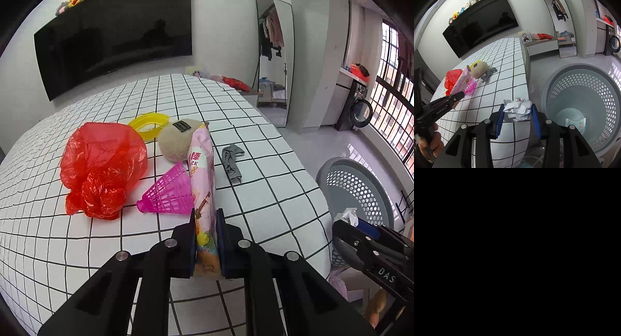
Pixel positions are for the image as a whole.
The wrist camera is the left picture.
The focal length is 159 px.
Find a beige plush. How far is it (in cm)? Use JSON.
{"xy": [175, 142], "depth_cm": 19.6}
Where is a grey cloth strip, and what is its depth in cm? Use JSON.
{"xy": [231, 160], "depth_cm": 21.4}
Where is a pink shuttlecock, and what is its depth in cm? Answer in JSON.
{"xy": [168, 194], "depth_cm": 16.2}
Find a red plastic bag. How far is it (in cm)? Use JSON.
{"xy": [101, 165], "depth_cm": 15.2}
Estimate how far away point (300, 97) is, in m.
1.318
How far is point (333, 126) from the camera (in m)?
1.719
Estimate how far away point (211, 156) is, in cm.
13.2
